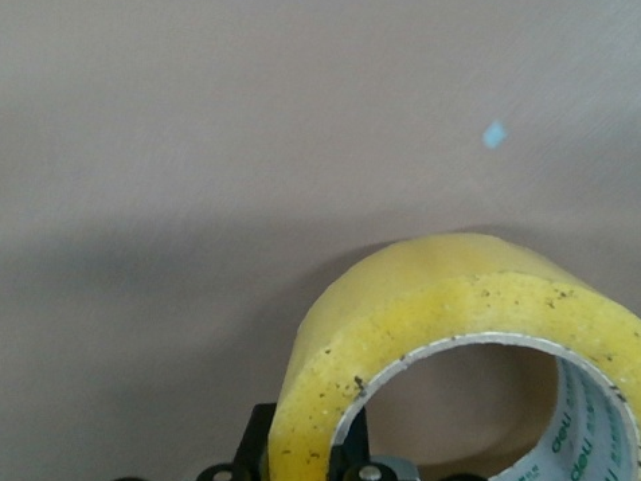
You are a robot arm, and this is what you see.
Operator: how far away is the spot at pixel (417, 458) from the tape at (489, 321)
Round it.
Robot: ~11 centimeters.
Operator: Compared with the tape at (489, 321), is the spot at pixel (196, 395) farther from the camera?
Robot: Yes.
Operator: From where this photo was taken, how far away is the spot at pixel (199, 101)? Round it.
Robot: ~20 centimeters.
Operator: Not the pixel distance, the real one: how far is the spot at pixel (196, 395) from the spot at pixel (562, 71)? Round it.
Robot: ~19 centimeters.
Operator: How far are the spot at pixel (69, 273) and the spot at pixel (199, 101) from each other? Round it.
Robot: ~9 centimeters.
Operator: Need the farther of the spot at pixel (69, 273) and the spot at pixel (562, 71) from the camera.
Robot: The spot at pixel (69, 273).
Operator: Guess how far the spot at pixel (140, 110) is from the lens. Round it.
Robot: ~21 centimeters.
